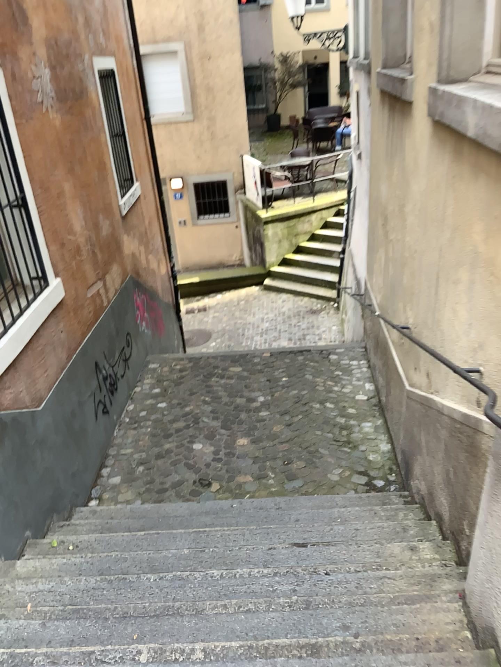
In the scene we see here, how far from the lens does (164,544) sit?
306 centimetres

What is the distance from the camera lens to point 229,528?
3.25 meters

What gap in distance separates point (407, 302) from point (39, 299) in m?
2.38

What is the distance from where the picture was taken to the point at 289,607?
7.21ft

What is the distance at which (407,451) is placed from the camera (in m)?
3.79

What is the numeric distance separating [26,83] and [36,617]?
3188mm

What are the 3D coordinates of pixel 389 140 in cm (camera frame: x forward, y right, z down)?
(423, 106, -141)

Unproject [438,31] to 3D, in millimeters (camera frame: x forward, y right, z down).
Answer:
(2652, 899, -1406)

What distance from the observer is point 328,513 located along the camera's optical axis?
3.41 metres

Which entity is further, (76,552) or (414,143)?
(414,143)

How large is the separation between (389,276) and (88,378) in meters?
2.49

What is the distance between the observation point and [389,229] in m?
4.34

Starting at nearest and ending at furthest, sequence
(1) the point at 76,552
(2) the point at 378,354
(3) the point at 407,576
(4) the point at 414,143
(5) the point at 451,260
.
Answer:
1. (3) the point at 407,576
2. (5) the point at 451,260
3. (1) the point at 76,552
4. (4) the point at 414,143
5. (2) the point at 378,354

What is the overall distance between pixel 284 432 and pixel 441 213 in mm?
2508

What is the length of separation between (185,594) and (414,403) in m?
1.78

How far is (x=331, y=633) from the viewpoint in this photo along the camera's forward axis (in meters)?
1.98

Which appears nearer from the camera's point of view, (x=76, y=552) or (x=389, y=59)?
(x=76, y=552)

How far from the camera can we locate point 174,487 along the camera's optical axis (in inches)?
163

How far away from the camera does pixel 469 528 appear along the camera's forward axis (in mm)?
2332

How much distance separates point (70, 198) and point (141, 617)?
10.2 feet

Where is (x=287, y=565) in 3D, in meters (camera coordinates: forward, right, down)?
(2.59, 0.18, 1.11)

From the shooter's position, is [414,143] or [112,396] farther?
[112,396]

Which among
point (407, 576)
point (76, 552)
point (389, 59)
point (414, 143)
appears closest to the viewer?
point (407, 576)
